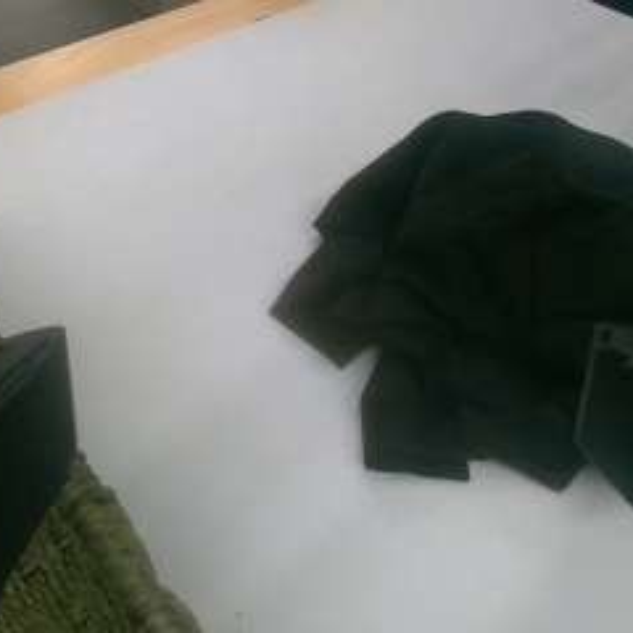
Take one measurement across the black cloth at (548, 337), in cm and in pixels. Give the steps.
Actual size ≈ 16.1 cm
Endpoints: (548, 114), (548, 483)
Size in the image = 483 - 114 = 369 px
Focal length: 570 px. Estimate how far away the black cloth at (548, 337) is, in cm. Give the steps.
Distance = focal length × actual size / size in the image = 570 × 16.1 / 369 = 24.9 cm
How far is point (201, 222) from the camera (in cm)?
31.9
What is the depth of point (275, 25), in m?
0.48
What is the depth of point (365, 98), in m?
0.41
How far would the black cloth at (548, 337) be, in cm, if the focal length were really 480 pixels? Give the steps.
Distance = focal length × actual size / size in the image = 480 × 16.1 / 369 = 20.9 cm
